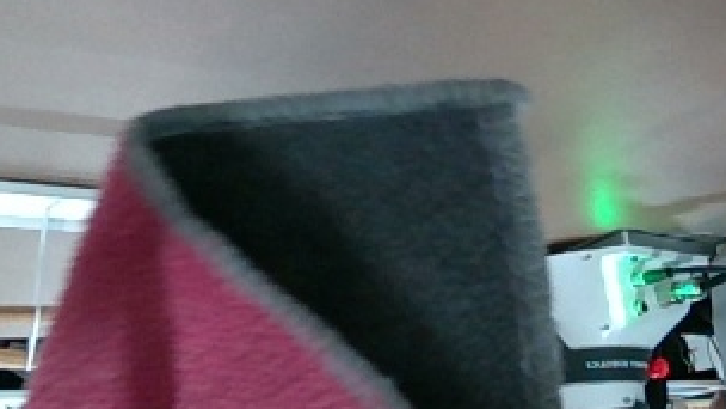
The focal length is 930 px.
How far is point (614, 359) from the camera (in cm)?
98.1
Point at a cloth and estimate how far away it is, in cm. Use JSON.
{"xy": [306, 290], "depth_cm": 17.5}
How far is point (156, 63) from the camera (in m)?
0.544
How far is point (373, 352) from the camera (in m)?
0.172
